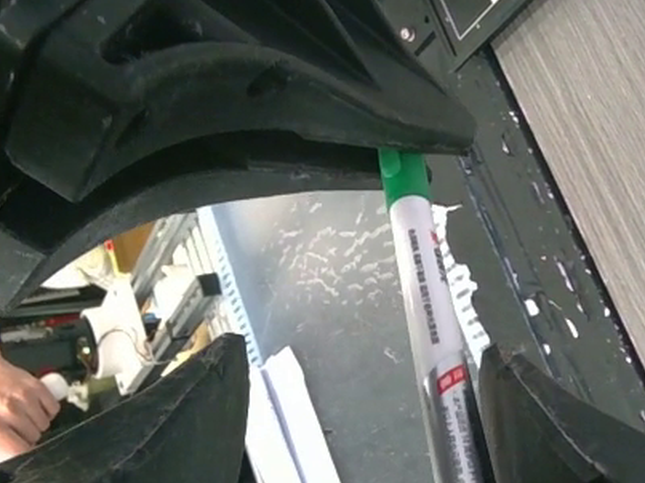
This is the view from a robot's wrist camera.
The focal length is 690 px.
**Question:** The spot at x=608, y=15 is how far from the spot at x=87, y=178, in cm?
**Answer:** 36.8

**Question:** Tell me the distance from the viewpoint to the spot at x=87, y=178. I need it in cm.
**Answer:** 9.8

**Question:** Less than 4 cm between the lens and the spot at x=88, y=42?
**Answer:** No

